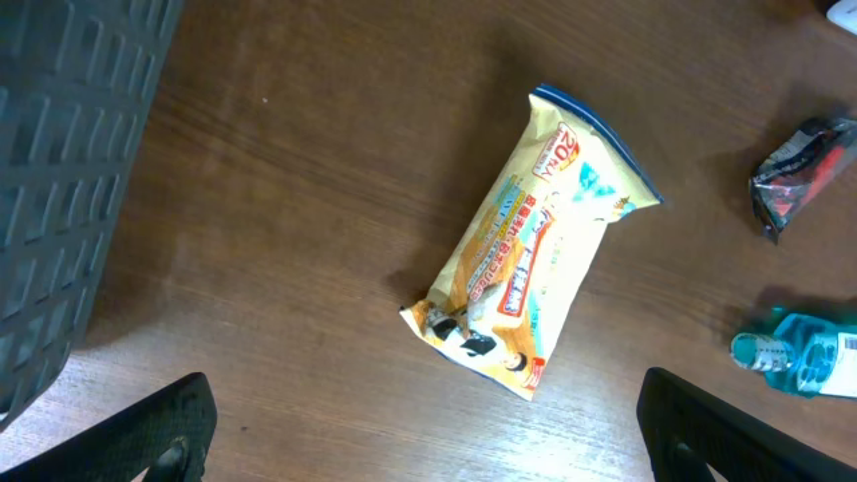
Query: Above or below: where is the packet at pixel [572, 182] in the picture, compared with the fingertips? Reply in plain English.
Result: The packet at pixel [572, 182] appears above the fingertips in the picture.
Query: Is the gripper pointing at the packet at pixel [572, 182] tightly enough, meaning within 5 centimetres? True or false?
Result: False.
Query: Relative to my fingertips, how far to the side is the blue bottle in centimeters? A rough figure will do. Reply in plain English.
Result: The TCP must translate sideways to align with the blue bottle, by 32 centimetres to the right.
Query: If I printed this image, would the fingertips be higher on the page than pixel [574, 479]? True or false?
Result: True.
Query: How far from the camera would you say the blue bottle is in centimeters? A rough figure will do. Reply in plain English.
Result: The estimated depth of the blue bottle from the camera is 37 centimetres.
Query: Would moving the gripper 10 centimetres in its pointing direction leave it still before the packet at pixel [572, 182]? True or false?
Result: True.
